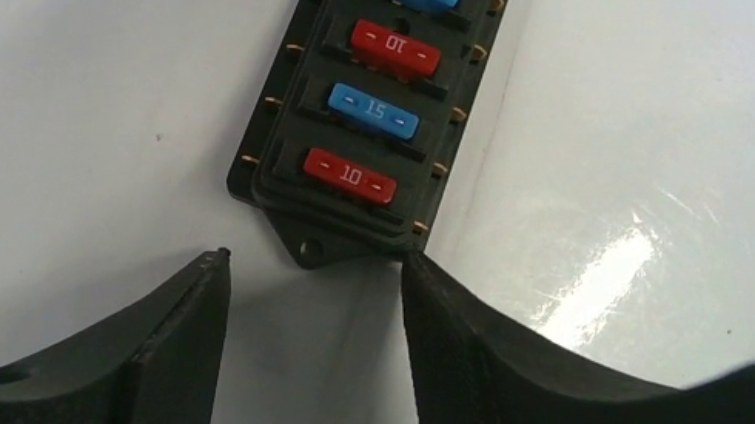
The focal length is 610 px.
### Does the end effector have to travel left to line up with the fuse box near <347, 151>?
No.

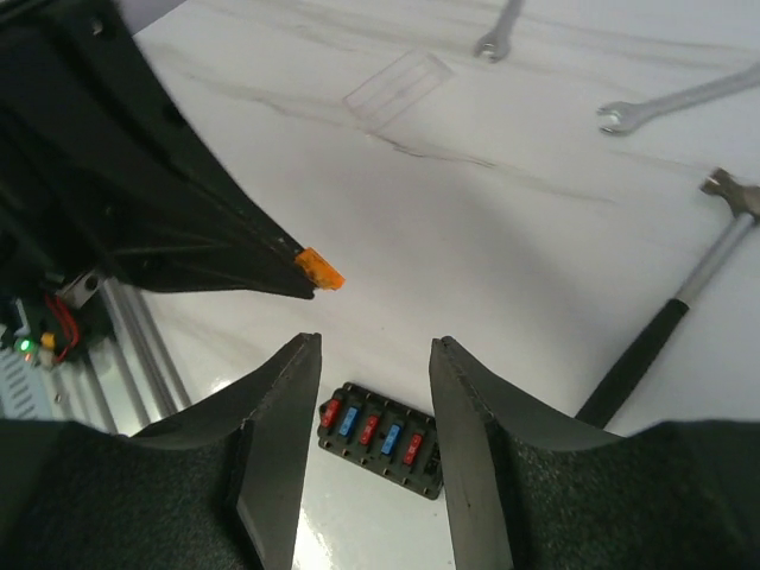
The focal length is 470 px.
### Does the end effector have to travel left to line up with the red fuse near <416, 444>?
No.

